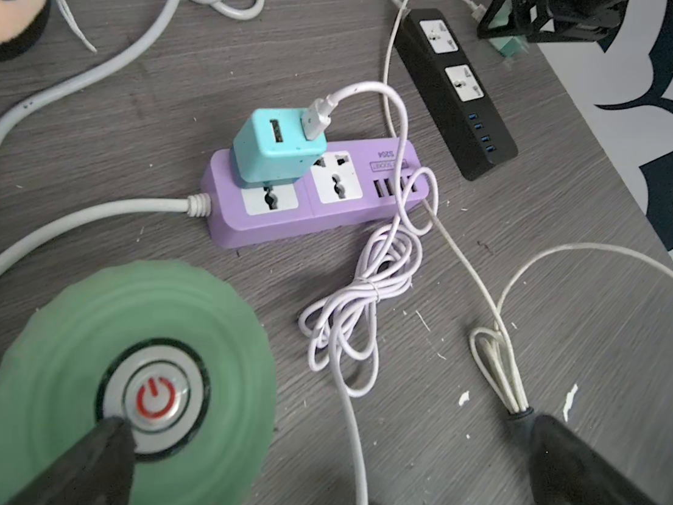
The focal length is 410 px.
Hey, quick one: is the teal adapter at (275,144) or the mint green grinder at (80,339) closer to the gripper's fingertips?
(1) the mint green grinder
(2) the teal adapter
Answer: (1)
Compared with the purple power strip at (295,218), is the mint green grinder at (80,339) further right or left in the photo?
(1) right
(2) left
Answer: (2)
Would carrying the purple power strip at (295,218) to the mint green grinder at (80,339) move it farther from the camera or closer to the camera?
(1) closer
(2) farther
Answer: (1)
To get to the purple power strip at (295,218), what vertical direction in the photo does the mint green grinder at (80,339) need to move in?
(1) down
(2) up
Answer: (2)
